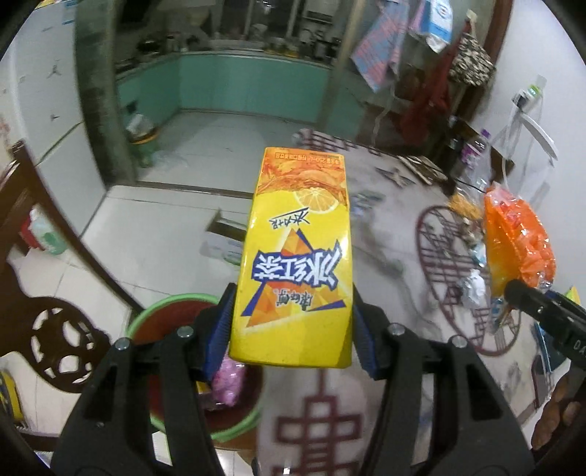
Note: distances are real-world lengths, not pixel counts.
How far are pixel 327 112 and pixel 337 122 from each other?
0.366 ft

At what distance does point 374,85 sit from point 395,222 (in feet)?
2.353

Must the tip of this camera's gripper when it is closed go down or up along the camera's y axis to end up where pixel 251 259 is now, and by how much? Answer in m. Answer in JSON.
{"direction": "up", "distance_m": 0.020}

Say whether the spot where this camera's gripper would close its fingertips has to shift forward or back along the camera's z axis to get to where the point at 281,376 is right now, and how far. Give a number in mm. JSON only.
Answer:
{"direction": "forward", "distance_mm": 100}

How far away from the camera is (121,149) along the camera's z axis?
114.4cm

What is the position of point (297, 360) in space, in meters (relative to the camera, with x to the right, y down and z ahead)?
(0.003, 0.058, 0.088)

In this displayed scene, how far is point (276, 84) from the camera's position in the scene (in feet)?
6.739

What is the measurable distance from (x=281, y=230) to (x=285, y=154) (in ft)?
0.193

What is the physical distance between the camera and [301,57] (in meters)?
1.965

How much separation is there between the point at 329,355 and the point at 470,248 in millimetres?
562

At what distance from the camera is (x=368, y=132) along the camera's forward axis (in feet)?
3.624

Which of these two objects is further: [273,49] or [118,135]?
[273,49]

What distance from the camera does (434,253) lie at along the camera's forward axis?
40.3 centimetres

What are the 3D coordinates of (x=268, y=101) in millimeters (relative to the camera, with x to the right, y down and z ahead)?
(-256, -1430, 2223)

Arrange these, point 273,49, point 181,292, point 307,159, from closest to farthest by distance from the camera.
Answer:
point 307,159
point 181,292
point 273,49

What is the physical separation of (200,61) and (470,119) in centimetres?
248.3

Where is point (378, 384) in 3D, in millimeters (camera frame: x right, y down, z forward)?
(114, 202, 227)

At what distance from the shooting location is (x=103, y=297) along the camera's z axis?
82.8 centimetres

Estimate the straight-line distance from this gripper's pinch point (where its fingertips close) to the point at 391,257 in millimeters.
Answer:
301

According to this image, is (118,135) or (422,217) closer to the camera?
(422,217)

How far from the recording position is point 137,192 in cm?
131.5

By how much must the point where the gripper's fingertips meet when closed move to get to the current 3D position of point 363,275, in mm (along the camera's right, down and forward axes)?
(114, 37, 207)

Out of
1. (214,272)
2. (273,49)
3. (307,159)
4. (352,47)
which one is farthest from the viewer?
(273,49)

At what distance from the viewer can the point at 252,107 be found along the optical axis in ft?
7.459

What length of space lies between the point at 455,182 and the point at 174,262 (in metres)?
1.260

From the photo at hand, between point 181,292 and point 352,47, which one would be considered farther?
point 181,292

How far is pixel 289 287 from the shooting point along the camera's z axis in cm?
10.1
